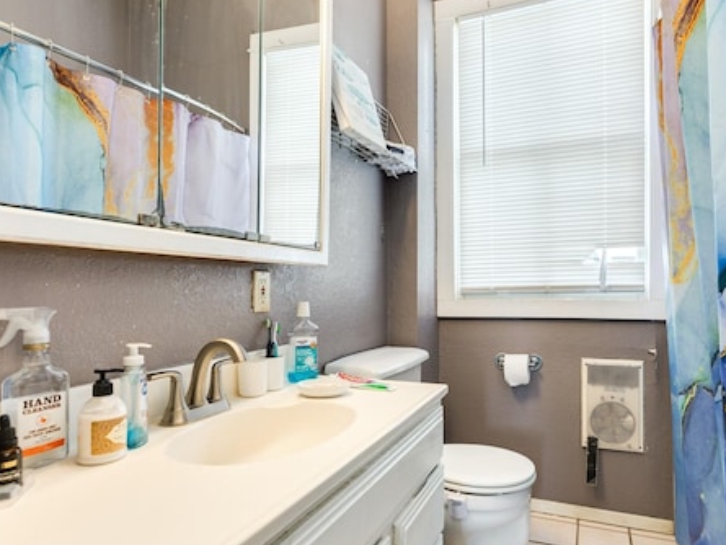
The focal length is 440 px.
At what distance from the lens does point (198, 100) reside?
3.62 feet

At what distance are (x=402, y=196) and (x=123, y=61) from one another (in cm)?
127

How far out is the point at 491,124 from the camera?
85.5 inches

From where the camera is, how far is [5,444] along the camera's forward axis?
63 cm

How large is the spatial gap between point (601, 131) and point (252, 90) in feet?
5.11

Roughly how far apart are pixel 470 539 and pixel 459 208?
1478 millimetres

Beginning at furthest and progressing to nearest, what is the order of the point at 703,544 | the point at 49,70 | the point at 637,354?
the point at 637,354 > the point at 703,544 > the point at 49,70

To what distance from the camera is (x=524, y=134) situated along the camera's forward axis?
2.10m

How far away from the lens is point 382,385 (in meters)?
1.24

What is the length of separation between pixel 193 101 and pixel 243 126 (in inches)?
6.4

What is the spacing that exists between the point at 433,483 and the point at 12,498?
84 centimetres

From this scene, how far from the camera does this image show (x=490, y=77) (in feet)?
7.17

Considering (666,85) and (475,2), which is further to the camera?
(475,2)

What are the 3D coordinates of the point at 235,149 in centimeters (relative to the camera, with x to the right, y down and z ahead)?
(-32, -32, 120)

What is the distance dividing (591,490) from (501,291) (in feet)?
3.30

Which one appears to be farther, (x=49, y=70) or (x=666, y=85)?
(x=666, y=85)

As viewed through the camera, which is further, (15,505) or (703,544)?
(703,544)

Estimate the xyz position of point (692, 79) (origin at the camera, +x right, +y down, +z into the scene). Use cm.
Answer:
(80, -47, 100)

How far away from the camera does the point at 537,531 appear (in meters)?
1.85

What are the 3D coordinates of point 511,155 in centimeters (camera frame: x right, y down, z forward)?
(74, -57, 212)

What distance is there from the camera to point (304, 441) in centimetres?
104

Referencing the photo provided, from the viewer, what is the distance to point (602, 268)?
6.21 ft

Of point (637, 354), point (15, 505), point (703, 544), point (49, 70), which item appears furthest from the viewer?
point (637, 354)
